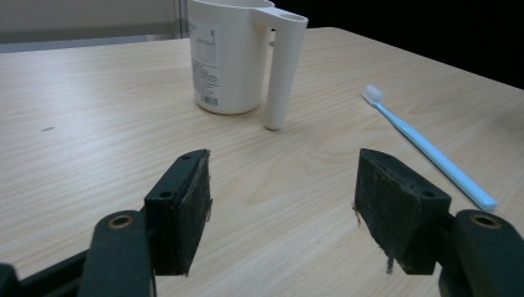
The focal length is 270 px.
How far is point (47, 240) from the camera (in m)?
0.136
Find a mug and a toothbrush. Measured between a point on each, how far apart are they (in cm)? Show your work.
Mug: at (231, 24), depth ≈ 20.6 cm
Toothbrush: at (372, 94), depth ≈ 31.3 cm
Offset across the image ≈ 15.7 cm
Depth offset = 31.3 - 20.6 = 10.7 cm
Straight-line distance = sqrt(offset across the image^2 + depth offset^2) = sqrt(15.7^2 + 10.7^2) = 19.0 cm
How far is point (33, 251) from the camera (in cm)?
13.1
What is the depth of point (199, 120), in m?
0.246
